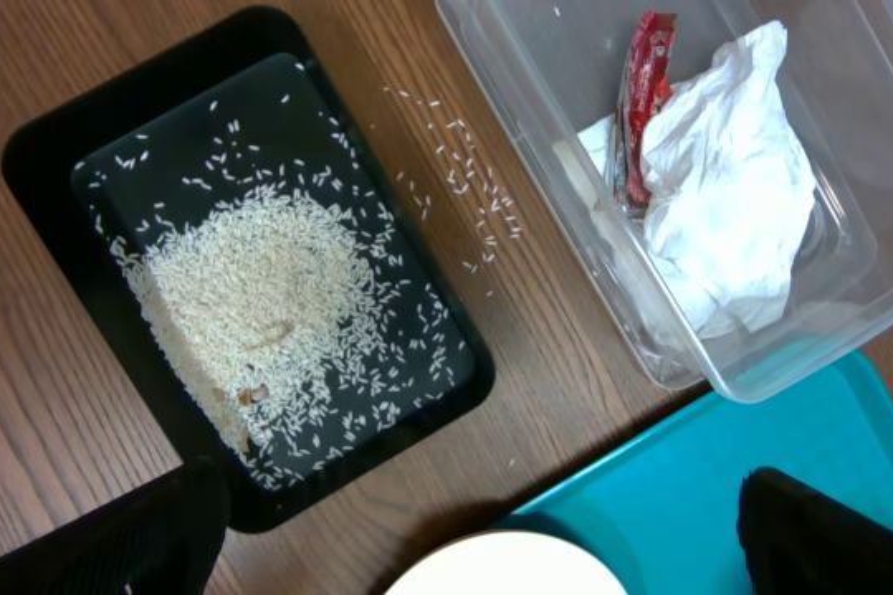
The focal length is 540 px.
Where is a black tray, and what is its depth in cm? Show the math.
Location: (93, 126)
Edge pixels: (132, 71), (370, 468)
Span in pixels = √((370 - 132)² + (468 - 71)²) = 463 px
Physical span ≈ 27.5 cm
Depth = focal length · physical span / span in pixels = 540 · 27.5 / 463 = 32.1 cm
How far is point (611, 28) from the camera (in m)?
0.359
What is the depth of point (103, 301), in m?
0.325
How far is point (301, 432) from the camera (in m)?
0.350
